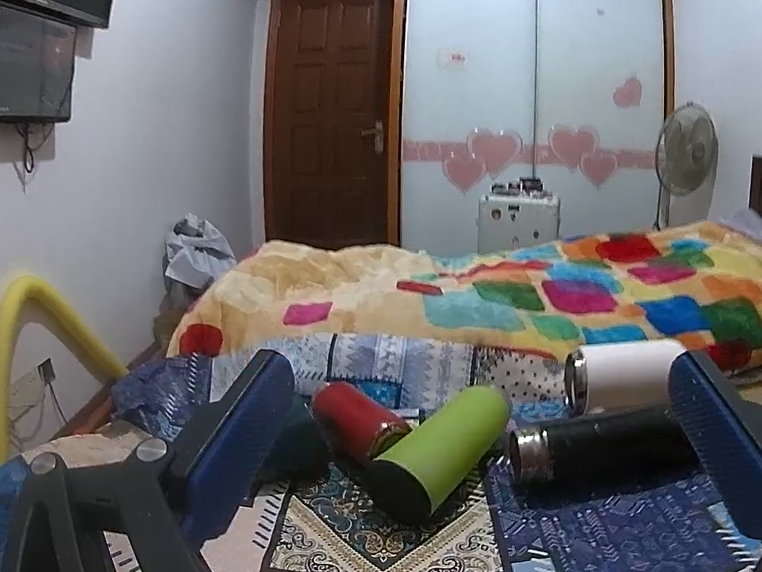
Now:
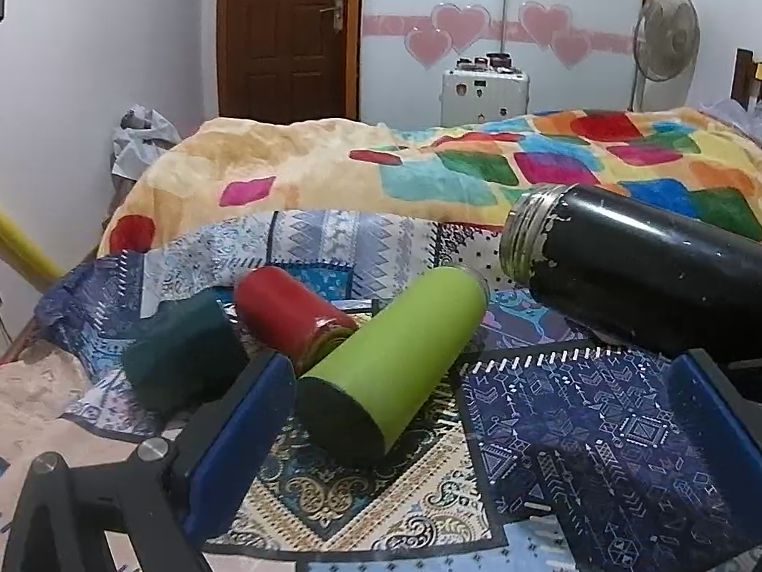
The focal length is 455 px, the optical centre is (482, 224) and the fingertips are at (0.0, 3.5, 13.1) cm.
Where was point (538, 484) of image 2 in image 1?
[539, 538]
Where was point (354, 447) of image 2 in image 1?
[406, 511]
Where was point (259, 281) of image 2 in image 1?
[334, 394]
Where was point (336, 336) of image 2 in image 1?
[396, 434]
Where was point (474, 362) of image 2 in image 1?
[498, 456]
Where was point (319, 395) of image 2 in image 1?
[383, 473]
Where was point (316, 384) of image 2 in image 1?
[383, 465]
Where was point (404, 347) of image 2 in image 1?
[446, 442]
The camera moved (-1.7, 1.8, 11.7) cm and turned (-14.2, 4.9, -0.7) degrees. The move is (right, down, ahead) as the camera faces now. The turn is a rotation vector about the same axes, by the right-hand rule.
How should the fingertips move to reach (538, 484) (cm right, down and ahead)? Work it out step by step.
Same point in image 1: (539, 538)
Lens distortion: too large to triangulate
Estimated depth ≈ 22.7 cm
Right of the camera ≈ 3.1 cm
Down from the camera ≈ 14.8 cm
From the fingertips = (right, down, depth) - fingertips = (3.1, 14.8, 22.7) - (0.0, 3.5, 13.1) = (3.1, 11.3, 9.6) cm
Between the fingers? no
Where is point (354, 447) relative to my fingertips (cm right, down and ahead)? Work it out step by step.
Same point in image 1: (406, 511)
Lens distortion: too large to triangulate
Estimated depth ≈ 22.4 cm
Right of the camera ≈ -7.2 cm
Down from the camera ≈ 12.4 cm
From the fingertips = (right, down, depth) - fingertips = (-7.2, 12.4, 22.4) - (0.0, 3.5, 13.1) = (-7.2, 8.9, 9.3) cm
Between the fingers? no
